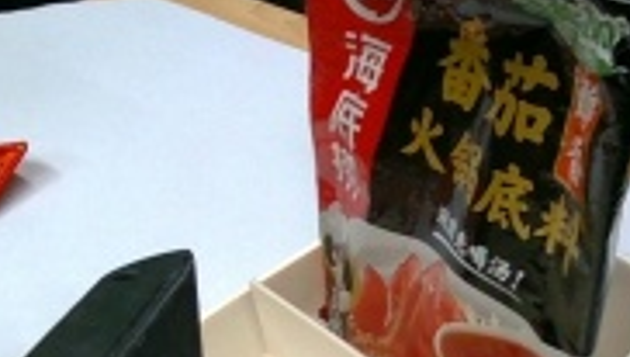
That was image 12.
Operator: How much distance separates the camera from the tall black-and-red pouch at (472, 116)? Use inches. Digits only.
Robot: 8.2
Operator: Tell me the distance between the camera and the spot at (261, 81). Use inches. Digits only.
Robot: 21.5
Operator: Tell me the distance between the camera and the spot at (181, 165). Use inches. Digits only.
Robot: 18.4
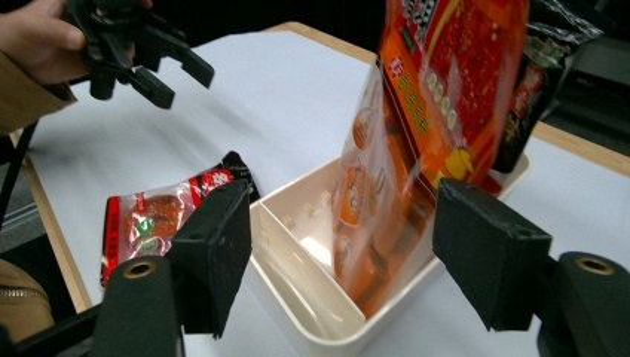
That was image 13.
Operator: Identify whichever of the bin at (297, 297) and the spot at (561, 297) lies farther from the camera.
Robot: bin at (297, 297)
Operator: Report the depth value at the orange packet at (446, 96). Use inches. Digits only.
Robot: 5.3
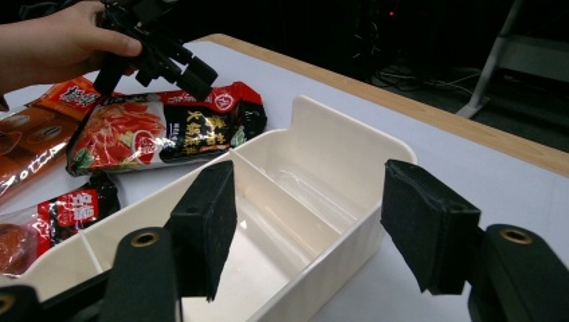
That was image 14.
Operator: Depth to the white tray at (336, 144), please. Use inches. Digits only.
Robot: 9.5
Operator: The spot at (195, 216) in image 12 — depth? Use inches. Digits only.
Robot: 16.7
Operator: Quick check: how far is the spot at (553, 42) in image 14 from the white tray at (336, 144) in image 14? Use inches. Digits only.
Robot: 61.0
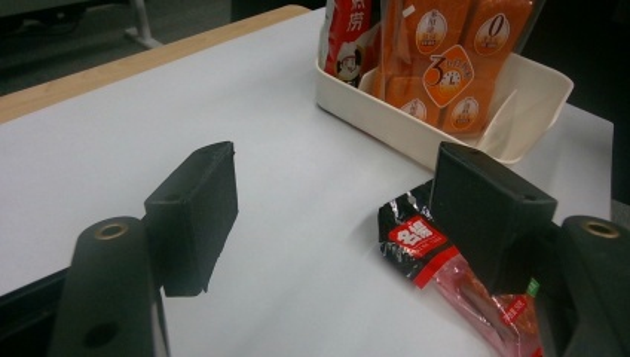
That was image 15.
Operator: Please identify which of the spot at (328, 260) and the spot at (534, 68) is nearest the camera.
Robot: spot at (328, 260)
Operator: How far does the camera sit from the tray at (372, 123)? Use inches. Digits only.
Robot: 13.4
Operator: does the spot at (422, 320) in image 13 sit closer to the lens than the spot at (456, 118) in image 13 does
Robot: no
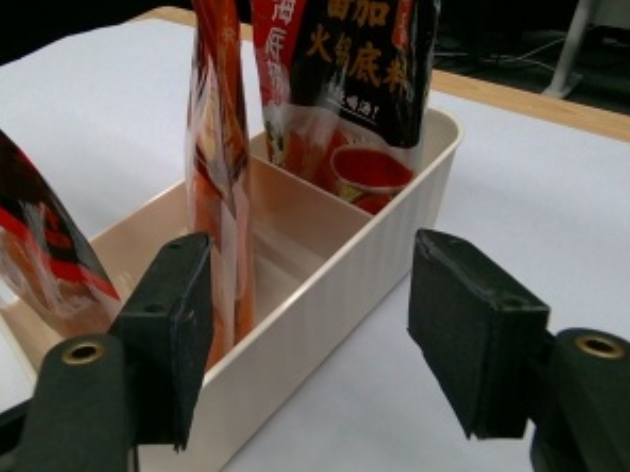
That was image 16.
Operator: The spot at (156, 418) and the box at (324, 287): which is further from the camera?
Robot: box at (324, 287)
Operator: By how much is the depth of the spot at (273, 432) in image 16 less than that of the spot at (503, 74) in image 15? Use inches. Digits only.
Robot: 5.2
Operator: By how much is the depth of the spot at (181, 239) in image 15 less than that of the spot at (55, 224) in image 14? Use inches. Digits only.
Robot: 7.5
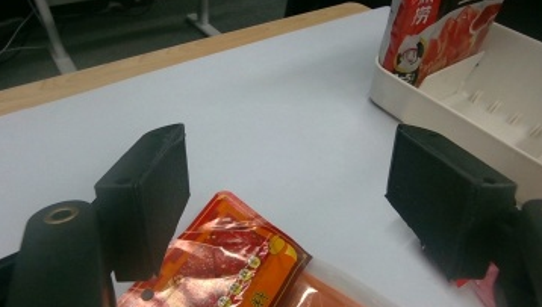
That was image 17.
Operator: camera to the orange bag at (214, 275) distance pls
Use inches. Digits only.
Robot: 8.7
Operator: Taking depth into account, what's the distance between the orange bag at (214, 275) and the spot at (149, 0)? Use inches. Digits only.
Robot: 86.1
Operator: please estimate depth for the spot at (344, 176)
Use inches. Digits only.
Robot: 12.4
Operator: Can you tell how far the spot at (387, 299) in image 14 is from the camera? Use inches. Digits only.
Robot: 8.2
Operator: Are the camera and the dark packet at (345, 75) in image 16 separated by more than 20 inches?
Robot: no
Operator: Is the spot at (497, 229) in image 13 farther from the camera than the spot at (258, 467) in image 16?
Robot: no
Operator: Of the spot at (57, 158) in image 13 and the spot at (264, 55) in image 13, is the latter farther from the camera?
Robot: yes
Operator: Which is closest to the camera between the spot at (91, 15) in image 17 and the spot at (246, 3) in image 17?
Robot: spot at (91, 15) in image 17
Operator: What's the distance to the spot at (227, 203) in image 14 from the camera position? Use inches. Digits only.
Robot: 3.4
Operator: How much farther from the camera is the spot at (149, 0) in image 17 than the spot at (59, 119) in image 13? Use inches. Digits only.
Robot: 61.4
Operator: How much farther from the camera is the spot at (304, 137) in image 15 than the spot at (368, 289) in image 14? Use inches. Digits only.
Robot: 5.1
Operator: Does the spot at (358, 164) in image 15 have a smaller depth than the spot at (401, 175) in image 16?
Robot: no
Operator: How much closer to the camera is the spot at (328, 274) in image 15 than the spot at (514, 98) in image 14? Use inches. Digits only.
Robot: 53.9
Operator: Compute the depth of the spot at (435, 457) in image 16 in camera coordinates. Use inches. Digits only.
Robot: 8.7
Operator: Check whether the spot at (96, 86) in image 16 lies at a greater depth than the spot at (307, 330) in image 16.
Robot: yes
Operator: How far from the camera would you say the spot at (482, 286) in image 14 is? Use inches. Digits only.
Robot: 2.5
